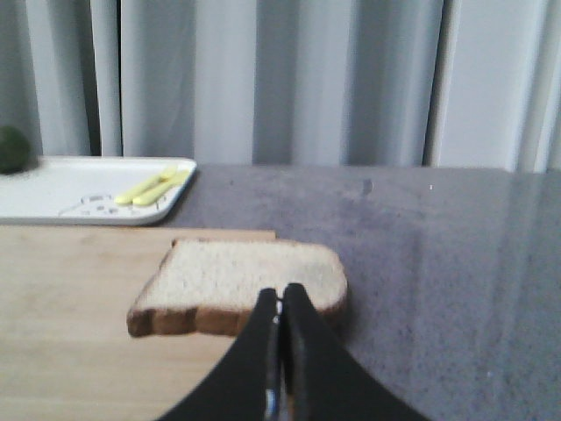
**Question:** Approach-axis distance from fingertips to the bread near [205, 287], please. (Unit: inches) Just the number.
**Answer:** 6.1

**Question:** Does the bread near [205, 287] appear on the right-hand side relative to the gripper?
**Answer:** no

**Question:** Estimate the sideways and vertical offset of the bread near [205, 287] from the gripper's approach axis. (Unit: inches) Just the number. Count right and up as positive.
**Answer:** (-2.1, -3.4)

